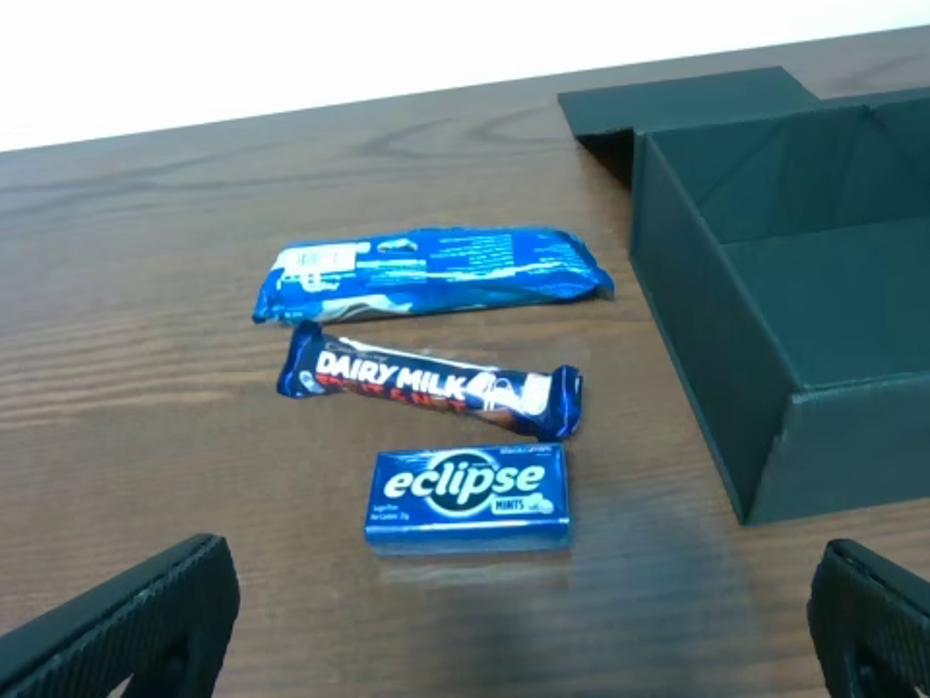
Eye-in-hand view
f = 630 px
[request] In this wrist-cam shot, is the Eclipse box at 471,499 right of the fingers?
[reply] Nope
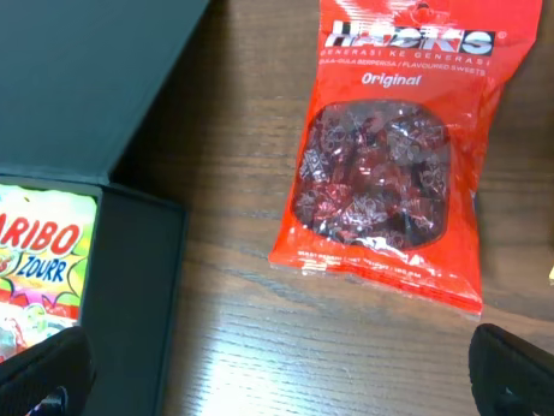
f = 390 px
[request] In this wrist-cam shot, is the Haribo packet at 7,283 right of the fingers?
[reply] Nope
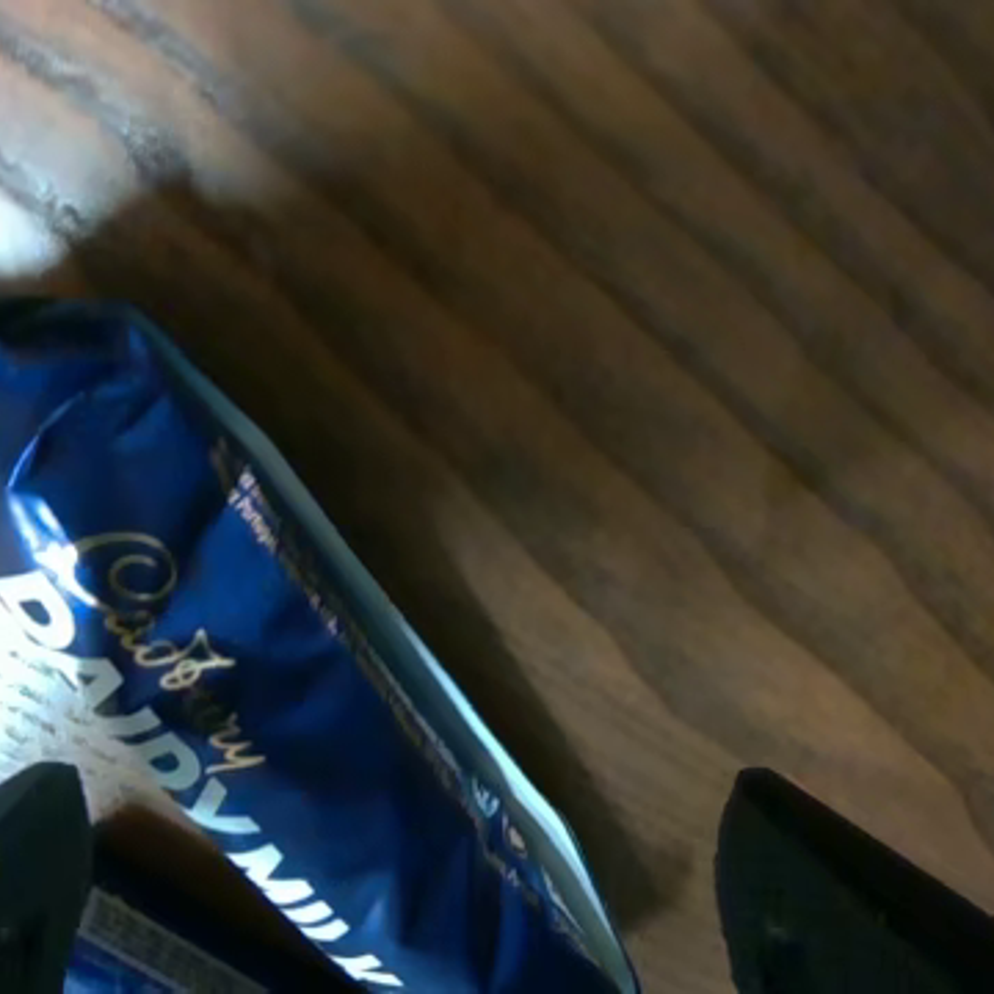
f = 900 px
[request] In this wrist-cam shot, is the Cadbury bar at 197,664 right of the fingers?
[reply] Nope
